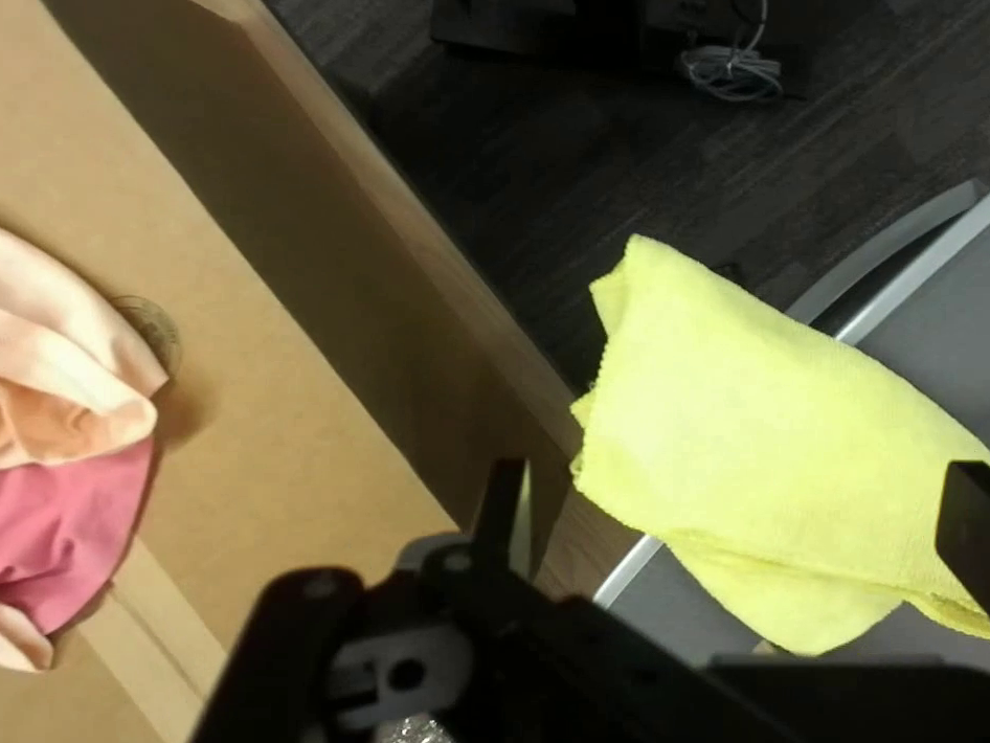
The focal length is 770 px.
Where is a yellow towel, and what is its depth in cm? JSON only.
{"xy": [779, 450], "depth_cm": 26.4}
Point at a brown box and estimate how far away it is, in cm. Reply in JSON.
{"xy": [255, 366], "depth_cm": 39.2}
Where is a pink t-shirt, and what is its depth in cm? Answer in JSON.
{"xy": [44, 523], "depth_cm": 39.6}
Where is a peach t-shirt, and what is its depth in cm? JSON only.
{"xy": [14, 355], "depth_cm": 36.7}
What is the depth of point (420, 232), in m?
0.641
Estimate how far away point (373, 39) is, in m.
1.347
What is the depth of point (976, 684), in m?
0.092
